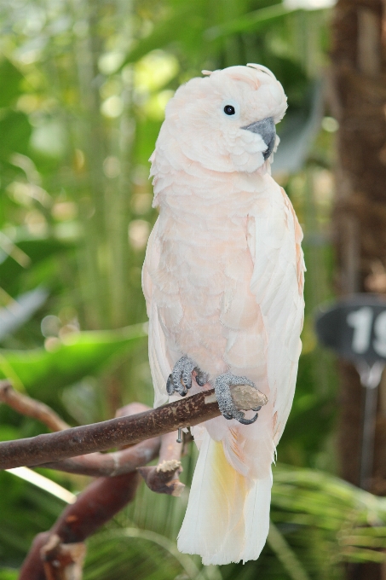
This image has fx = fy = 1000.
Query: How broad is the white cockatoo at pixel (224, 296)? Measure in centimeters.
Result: 14.7 centimeters wide.
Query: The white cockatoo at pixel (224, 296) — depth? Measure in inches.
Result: Approximately 36.9 inches.
